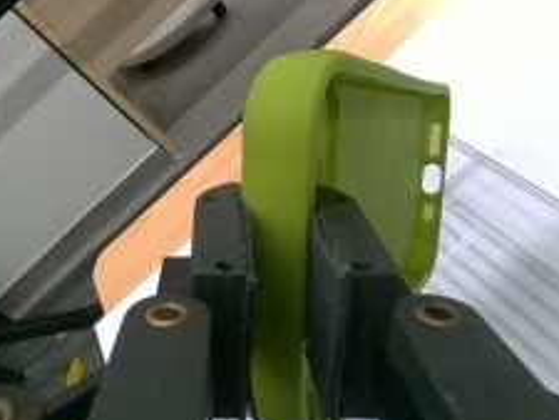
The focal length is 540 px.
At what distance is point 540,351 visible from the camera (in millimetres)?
266

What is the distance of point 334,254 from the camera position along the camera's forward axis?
0.08 meters

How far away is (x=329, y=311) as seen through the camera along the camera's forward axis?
0.276 feet

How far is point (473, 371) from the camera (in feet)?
0.21

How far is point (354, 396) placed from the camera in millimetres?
83

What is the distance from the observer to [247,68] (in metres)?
1.66

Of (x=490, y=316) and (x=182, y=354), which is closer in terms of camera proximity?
(x=182, y=354)

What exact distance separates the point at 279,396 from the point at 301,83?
56 millimetres

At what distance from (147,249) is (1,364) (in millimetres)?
1292

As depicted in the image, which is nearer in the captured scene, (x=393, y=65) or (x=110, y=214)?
(x=393, y=65)

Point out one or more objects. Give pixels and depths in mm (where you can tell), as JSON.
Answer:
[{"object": "phone case", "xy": [284, 180], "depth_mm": 95}, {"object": "clear bin", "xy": [545, 284]}]

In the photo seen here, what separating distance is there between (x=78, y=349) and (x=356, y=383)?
1.44 m

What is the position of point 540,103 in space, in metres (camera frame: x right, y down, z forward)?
(0.153, -0.064, 0.337)

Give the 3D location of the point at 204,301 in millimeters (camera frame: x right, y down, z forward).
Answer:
(-11, 13, 78)

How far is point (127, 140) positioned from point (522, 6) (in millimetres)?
1233

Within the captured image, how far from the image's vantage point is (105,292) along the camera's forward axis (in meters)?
0.47

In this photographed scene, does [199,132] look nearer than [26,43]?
No

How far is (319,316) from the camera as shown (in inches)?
3.52
